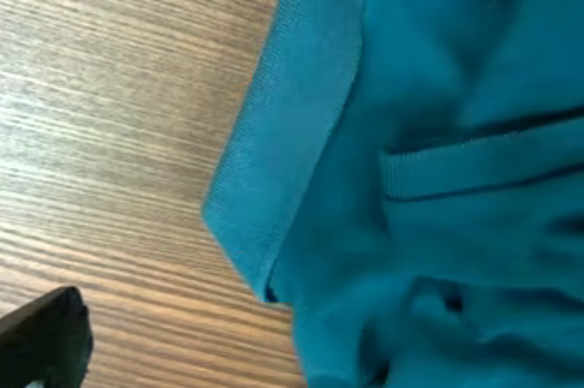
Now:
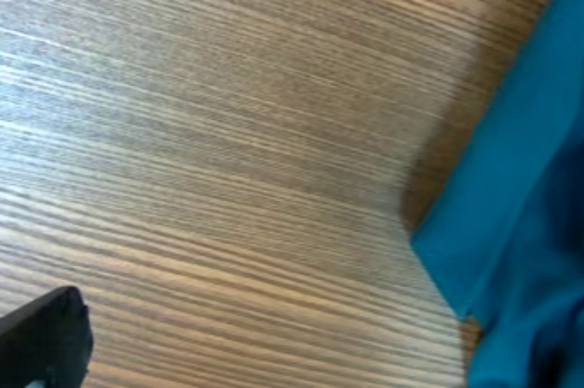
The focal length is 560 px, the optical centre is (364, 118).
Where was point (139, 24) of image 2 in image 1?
[126, 64]
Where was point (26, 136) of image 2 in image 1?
[14, 173]
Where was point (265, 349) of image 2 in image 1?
[252, 380]
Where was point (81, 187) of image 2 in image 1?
[68, 223]
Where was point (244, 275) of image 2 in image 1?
[231, 307]
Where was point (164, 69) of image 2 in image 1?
[150, 106]
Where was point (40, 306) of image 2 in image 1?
on the gripper
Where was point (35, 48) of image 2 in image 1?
[23, 88]
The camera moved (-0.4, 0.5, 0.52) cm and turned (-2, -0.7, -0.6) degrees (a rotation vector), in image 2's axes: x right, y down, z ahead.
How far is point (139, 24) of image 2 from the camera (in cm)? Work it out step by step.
Same point in image 1: (126, 64)
Lens distortion: small
Without the rotation = (126, 64) rotated by (2, 0.7, 0.6) degrees = (134, 42)
Disparity in y = 42 - 24 = 18 px
Pixels from centre = 42 - 118 = -76 px
Depth = (focal length * move down - pixels from centre * move ahead) / disparity = (560 * 0.5 - (-76) * 0.52) / 18 = (280 - (-39.52)) / 18 = 319.52 / 18 = 17.8 cm
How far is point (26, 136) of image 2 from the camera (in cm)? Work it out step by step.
Same point in image 1: (14, 173)
Lens distortion: small
Without the rotation = (14, 173) rotated by (2, 0.7, 0.6) degrees = (24, 149)
Disparity in y = 149 - 136 = 13 px
Pixels from centre = 149 - 118 = 31 px
Depth = (focal length * move down - pixels from centre * move ahead) / disparity = (560 * 0.5 - 31 * 0.52) / 13 = (280 - 16.12) / 13 = 263.88 / 13 = 20.3 cm
